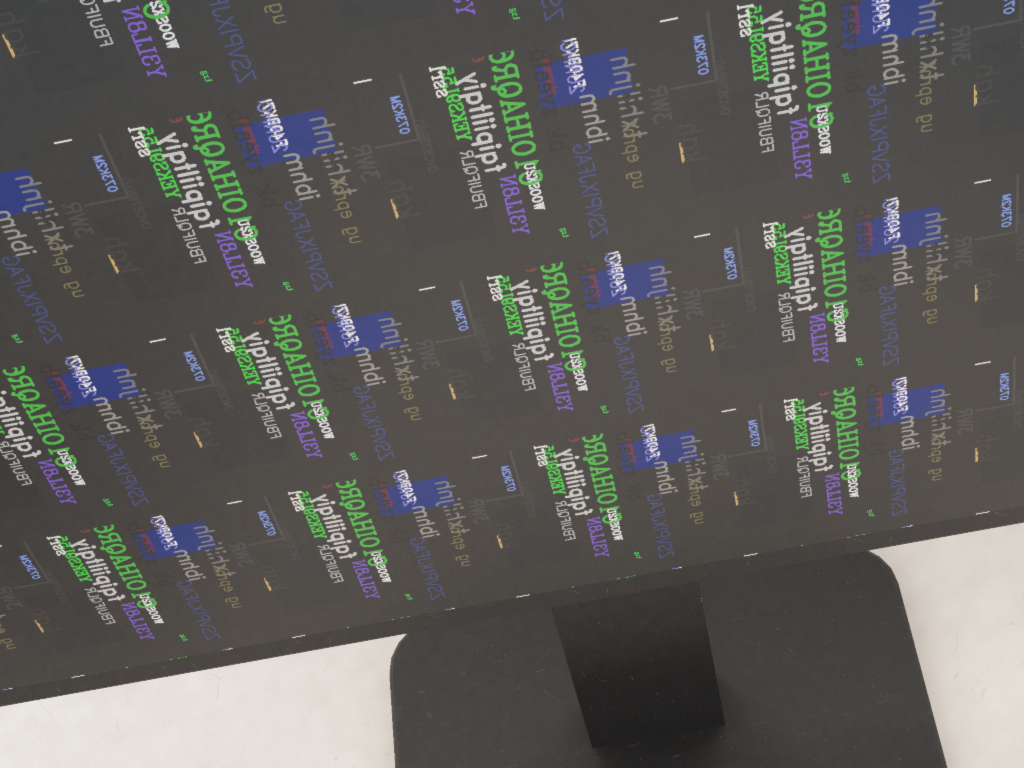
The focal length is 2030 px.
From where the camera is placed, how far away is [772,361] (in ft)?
2.10

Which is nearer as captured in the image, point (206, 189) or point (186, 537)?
point (206, 189)

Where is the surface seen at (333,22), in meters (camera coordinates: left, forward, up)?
(0.046, 0.521, 0.093)

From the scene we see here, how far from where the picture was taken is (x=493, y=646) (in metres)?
0.87

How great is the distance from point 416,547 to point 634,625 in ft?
0.36

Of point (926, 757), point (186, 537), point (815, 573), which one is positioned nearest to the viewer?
point (186, 537)

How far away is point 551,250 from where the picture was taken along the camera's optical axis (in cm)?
59.1

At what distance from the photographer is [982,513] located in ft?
2.34

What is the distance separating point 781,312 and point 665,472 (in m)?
0.08

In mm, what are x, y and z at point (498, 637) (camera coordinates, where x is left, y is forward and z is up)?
(6, 869, -109)

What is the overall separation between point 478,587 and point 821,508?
0.405ft

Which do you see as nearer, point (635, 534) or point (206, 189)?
point (206, 189)

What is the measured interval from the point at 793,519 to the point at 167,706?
32.5 cm

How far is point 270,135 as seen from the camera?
0.55m

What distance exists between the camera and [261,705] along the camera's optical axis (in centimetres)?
88.1

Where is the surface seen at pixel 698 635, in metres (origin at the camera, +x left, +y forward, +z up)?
(-0.071, 0.771, -0.096)

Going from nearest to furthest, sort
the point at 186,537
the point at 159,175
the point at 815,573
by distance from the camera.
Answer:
the point at 159,175 → the point at 186,537 → the point at 815,573

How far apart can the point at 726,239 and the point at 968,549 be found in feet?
1.06

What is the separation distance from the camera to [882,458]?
682 millimetres

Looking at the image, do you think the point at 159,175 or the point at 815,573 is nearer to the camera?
the point at 159,175

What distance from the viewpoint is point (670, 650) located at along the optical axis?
2.551ft

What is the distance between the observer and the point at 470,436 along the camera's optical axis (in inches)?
25.69

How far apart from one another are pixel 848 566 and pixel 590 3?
0.40m
